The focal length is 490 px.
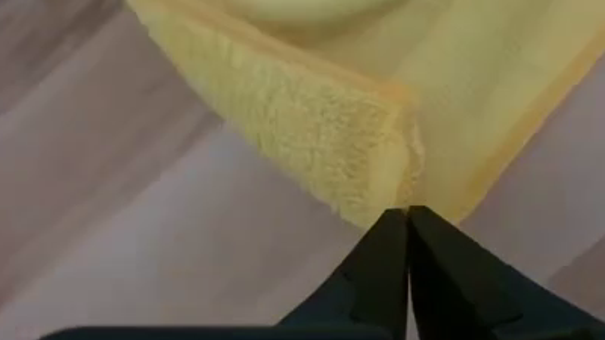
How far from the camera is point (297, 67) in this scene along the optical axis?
12.4 cm

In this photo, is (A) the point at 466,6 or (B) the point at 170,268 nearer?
(A) the point at 466,6

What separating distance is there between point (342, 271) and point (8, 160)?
0.12 m

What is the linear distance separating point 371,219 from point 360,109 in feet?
0.09

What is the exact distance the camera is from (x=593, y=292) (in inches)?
4.76

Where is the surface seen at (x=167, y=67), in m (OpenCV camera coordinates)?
(-0.037, -0.029, 0.140)

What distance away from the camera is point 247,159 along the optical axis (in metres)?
0.14

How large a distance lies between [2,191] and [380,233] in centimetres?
11.9

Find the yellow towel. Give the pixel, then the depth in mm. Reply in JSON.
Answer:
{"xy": [400, 176], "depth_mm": 119}

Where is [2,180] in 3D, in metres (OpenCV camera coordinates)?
(-0.086, 0.003, 0.152)

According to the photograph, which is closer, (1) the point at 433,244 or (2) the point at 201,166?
(1) the point at 433,244

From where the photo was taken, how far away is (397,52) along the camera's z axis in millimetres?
124

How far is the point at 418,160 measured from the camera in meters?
0.12

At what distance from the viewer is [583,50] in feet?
0.38

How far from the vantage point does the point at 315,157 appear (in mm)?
125

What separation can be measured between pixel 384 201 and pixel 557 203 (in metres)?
0.05

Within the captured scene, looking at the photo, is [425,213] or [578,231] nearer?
[425,213]

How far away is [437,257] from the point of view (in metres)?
0.08
